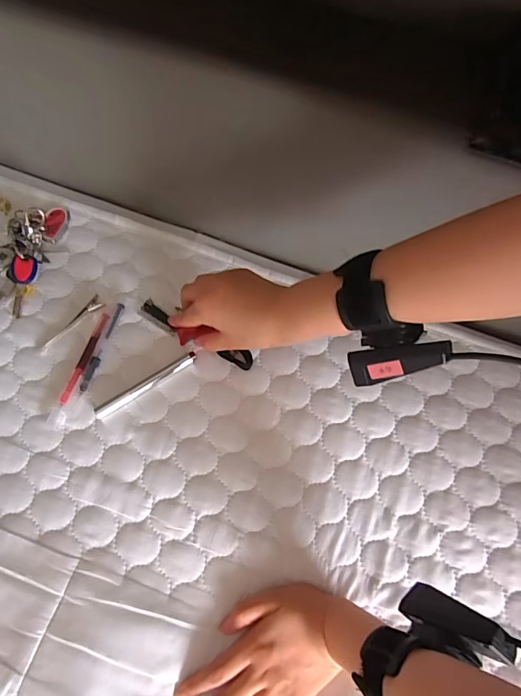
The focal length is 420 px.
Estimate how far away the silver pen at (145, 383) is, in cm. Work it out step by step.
Opposite edges: (95, 416), (196, 355)
Actual size parallel to the image plane ≈ 12.3 cm
Size in the image = √((196 − 95)² + (416 − 355)²) = 118 px
Depth = focal length × actual size ÷ size in the image = 420 × 12.3 ÷ 118 = 43.8 cm
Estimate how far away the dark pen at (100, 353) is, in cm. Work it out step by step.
Opposite edges: (122, 303), (80, 393)
Actual size parallel to the image plane ≈ 10.6 cm
Size in the image = √((122 − 80)² + (393 − 303)²) = 99 px
Depth = focal length × actual size ÷ size in the image = 420 × 10.6 ÷ 99 = 45.0 cm
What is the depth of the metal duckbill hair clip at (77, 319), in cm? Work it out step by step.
Opposite edges: (41, 351), (99, 297)
Actual size parallel to the image plane ≈ 8.6 cm
Size in the image = √((99 − 41)² + (351 − 297)²) = 79 px
Depth = focal length × actual size ÷ size in the image = 420 × 8.6 ÷ 79 = 45.7 cm
